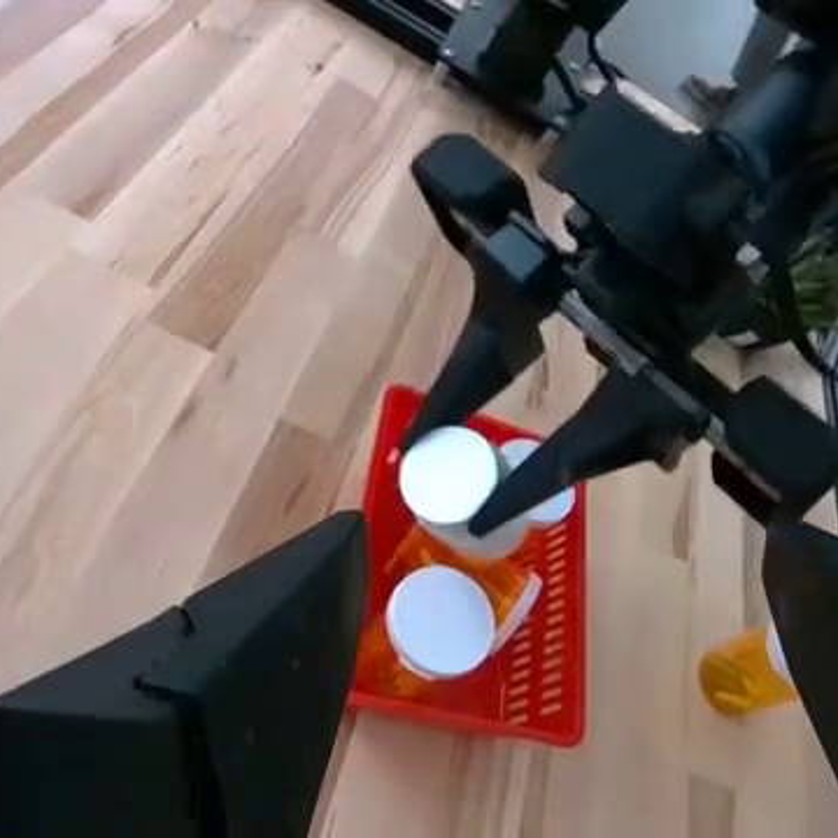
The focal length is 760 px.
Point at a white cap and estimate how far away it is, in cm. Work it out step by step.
Position in the image: (441, 615)
Edge pixels: (441, 566), (441, 678)
Apparent span = 678 - 566 = 112 px
Real span ≈ 4.5 cm
Distance from the camera = focal length * real span / apparent span = 760 * 4.5 / 112 = 30.5 cm
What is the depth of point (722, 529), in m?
0.51
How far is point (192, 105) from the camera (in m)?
0.48
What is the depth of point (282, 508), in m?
0.37
